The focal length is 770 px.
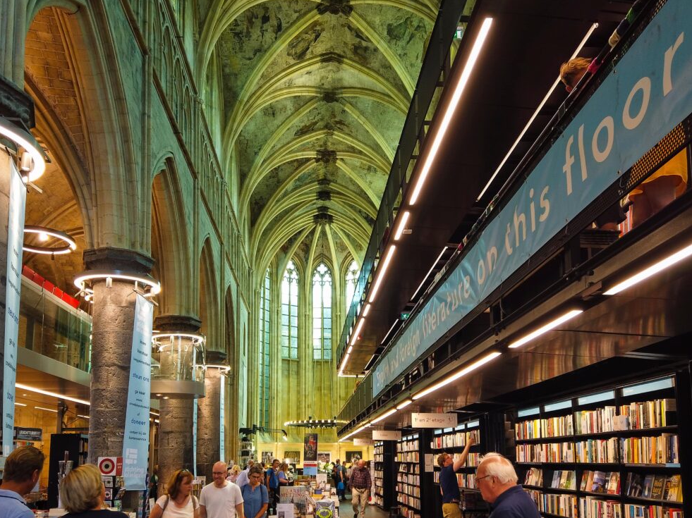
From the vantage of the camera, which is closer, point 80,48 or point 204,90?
point 80,48

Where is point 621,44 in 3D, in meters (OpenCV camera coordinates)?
(1.29, -1.00, 3.60)

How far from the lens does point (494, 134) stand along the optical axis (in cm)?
901

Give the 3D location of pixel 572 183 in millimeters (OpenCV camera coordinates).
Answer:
(1219, -407, 4145)

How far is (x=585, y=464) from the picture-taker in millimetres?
8587

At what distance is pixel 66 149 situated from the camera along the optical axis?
43.1 feet

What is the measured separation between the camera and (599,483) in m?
8.18

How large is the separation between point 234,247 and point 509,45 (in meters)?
22.9

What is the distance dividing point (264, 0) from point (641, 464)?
18884mm

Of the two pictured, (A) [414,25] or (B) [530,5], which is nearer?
(B) [530,5]

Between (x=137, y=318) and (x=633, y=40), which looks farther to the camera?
(x=137, y=318)

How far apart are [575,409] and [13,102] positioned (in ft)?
22.3

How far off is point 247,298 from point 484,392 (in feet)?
85.4

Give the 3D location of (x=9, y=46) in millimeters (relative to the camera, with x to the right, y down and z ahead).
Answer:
(-3001, -1900, 6839)

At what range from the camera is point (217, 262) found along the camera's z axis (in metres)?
23.2

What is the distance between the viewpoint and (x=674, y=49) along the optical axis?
3033 mm

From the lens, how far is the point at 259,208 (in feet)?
122

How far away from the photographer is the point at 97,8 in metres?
10.5

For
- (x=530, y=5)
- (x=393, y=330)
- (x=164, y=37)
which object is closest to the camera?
(x=530, y=5)

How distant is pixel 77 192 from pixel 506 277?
9.07 m

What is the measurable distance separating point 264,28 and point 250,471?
62.9 ft

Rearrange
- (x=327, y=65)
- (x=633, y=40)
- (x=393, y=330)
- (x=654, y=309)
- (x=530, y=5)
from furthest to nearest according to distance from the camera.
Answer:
(x=327, y=65)
(x=393, y=330)
(x=530, y=5)
(x=654, y=309)
(x=633, y=40)

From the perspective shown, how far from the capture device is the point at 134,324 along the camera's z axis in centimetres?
1109
